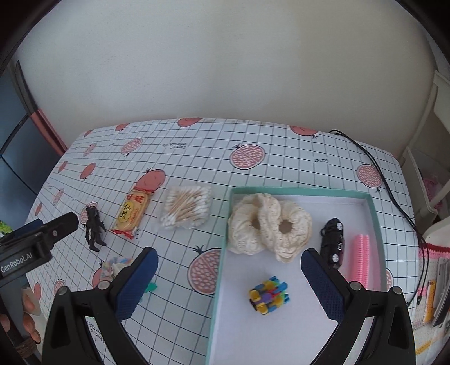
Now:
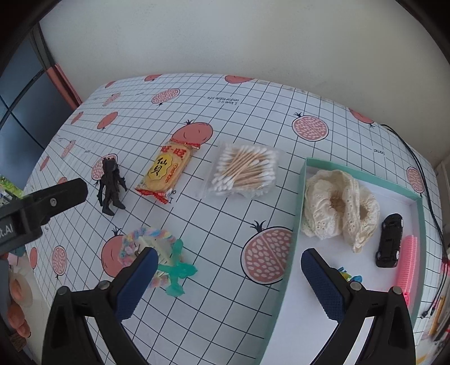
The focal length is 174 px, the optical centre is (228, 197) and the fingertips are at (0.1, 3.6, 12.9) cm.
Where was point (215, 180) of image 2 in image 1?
[163, 218]
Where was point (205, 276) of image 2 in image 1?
[163, 291]
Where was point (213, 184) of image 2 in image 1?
[162, 221]
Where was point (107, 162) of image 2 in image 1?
[89, 209]
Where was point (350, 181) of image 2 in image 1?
[263, 202]
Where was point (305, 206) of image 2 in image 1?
[228, 229]
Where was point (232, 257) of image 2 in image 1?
[181, 275]
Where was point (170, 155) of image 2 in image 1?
[132, 202]
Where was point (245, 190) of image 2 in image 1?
[185, 223]
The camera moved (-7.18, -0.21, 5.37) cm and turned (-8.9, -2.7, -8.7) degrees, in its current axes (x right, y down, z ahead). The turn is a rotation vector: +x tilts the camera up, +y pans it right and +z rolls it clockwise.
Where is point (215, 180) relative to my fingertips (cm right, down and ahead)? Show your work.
Same point in image 1: (163, 218)
Lens distortion: too large to triangulate
Depth by eye ~ 19.5 cm
Right of the camera = (x - centre x) * depth / focal length = (215 - 228) * 19.5 / 174 = -1.5 cm
Down from the camera = (y - centre y) * depth / focal length = (180 - 197) * 19.5 / 174 = -1.9 cm
From the fingertips = (right, down, depth) - fingertips = (-1.5, -1.9, 19.5) - (0.1, 3.6, 12.9) = (-1.6, -5.5, 6.6) cm
Would the fingertips close on that exact spot? no
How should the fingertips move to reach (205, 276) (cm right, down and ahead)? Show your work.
Same point in image 1: (163, 291)
Lens distortion: too large to triangulate
Depth by eye ~ 17.4 cm
Right of the camera ~ -2.5 cm
Down from the camera ~ 8.6 cm
From the fingertips = (right, down, depth) - fingertips = (-2.5, 8.6, 17.4) - (0.1, 3.6, 12.9) = (-2.6, 5.0, 4.5) cm
Would the fingertips close on that exact spot? no
